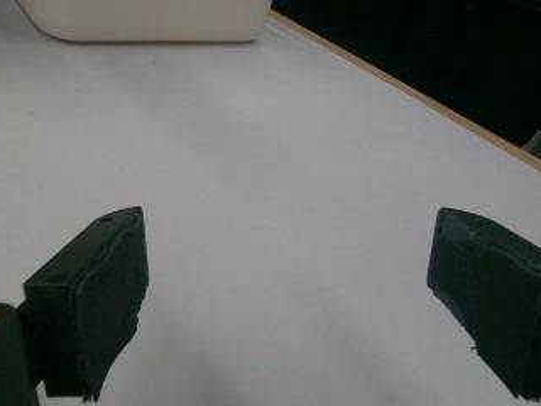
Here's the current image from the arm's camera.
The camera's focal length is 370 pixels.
the spot at pixel (x=163, y=49) depth ... 0.349 m.
the spot at pixel (x=357, y=66) depth ... 0.464 m.
the spot at pixel (x=411, y=295) depth ... 0.197 m.
the spot at pixel (x=305, y=95) depth ... 0.357 m.
the spot at pixel (x=387, y=190) depth ... 0.268 m.
the spot at pixel (x=271, y=73) depth ... 0.375 m.
Distance (the spot at pixel (x=411, y=295), the spot at pixel (x=193, y=146)) ... 0.160 m.
